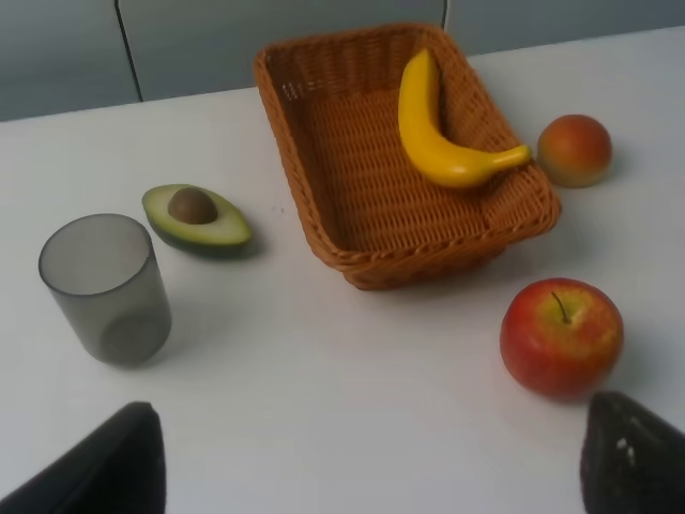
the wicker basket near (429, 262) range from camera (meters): 0.464
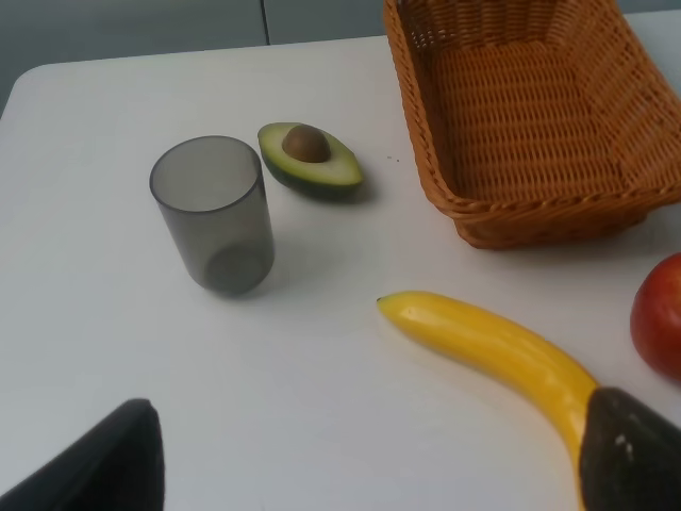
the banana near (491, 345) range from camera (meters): 0.394
